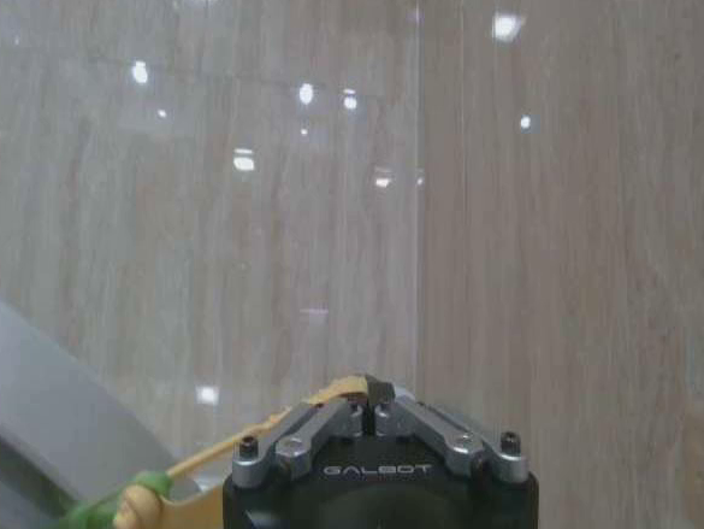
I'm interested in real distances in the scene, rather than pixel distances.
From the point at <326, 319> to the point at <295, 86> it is 37.7 cm.
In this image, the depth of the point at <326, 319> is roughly 76.8 cm.
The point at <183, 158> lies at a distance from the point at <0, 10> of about 42.0 cm.
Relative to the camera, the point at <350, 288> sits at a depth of 78.1 cm.
